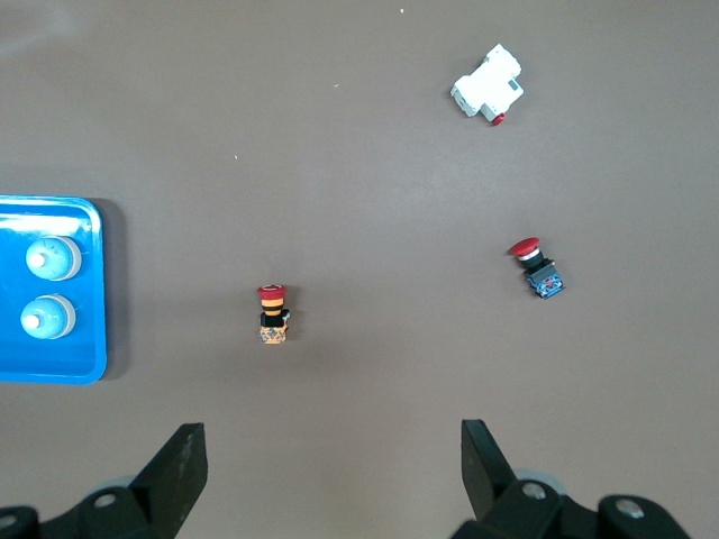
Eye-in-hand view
The z-distance from the camera to point x=370, y=174 is 592 mm.
Measured from the camera, point x=183, y=261 is 615 mm away.
The depth at point x=307, y=514 is 650 mm.
Point x=309, y=167 sits 594 mm from the camera.
The estimated depth of point x=590, y=451 from the camera is 621 mm.
